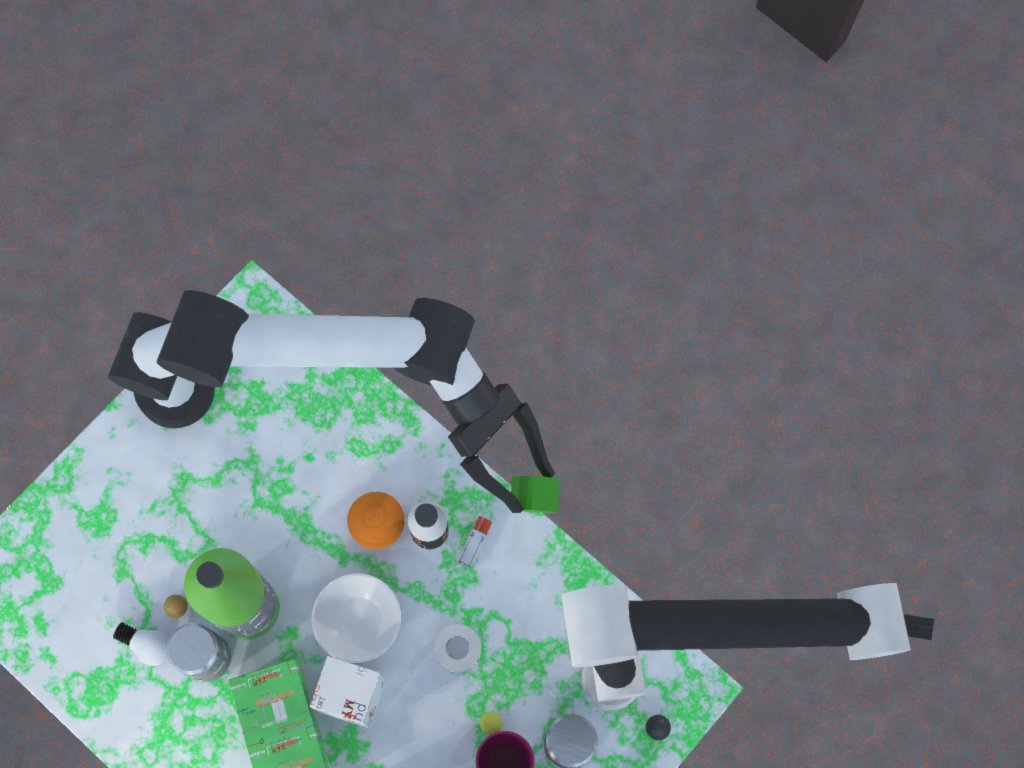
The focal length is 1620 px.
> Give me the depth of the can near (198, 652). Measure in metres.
2.08m.
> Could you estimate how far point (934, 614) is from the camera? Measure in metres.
3.13m.
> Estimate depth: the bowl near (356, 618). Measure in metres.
2.21m.
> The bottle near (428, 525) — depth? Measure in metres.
2.11m.
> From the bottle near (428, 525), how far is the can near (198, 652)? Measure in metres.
0.34m.
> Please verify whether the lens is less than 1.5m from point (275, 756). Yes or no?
No.
